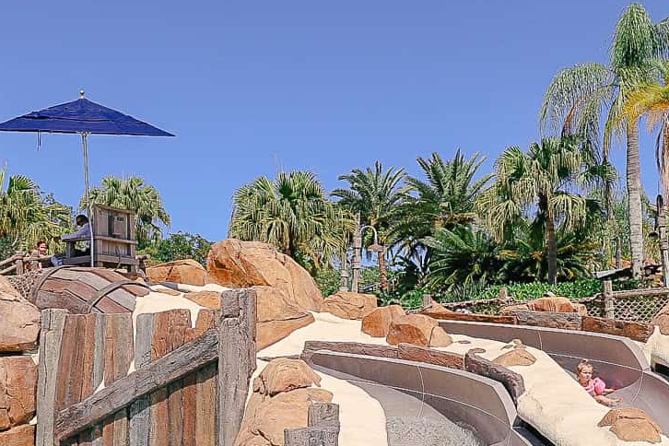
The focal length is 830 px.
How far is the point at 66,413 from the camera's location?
9019mm

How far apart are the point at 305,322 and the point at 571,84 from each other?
68.4 feet

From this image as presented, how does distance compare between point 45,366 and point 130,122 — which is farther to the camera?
point 130,122

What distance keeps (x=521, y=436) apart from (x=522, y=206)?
1007 inches

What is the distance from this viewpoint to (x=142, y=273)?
658 inches

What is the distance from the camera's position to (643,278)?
2677 centimetres

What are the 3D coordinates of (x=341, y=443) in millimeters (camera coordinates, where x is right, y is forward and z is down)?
(60, 6148, 1685)

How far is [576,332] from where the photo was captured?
432 inches

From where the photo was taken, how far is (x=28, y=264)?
734 inches

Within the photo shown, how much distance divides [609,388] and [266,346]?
5.33 m

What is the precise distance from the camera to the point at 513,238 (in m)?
32.8

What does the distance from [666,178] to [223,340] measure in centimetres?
2050

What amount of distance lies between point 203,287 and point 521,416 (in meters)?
10.5

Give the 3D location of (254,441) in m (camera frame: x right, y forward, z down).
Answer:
(-0.62, 6.47, 1.74)

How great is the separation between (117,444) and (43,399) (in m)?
1.14

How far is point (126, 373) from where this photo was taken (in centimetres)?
899

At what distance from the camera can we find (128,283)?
46.8 ft

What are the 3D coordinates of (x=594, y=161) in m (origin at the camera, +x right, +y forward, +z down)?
(10.27, 32.02, -2.36)

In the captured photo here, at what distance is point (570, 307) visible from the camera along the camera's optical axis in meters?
16.5
